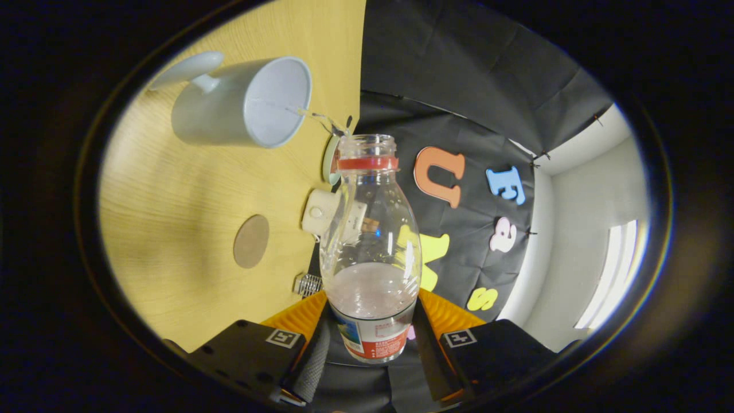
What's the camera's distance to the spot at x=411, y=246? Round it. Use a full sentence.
Relative to the camera, the spot at x=411, y=246 sits at a depth of 4 inches.
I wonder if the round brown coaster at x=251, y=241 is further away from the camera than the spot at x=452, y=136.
no
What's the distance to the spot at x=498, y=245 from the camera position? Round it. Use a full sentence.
The z-distance from the camera to the spot at x=498, y=245 is 39 inches.
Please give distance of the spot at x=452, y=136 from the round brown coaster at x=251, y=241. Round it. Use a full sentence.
Going straight from the spot at x=452, y=136 to the round brown coaster at x=251, y=241 covers 44 inches.
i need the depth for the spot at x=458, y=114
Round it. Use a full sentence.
The photo places the spot at x=458, y=114 at a depth of 37 inches.
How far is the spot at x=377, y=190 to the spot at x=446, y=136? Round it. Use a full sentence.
From the spot at x=377, y=190 to the spot at x=446, y=136 it is 42 inches.
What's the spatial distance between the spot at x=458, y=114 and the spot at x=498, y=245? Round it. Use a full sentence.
The spot at x=498, y=245 lies at a distance from the spot at x=458, y=114 of about 38 inches.
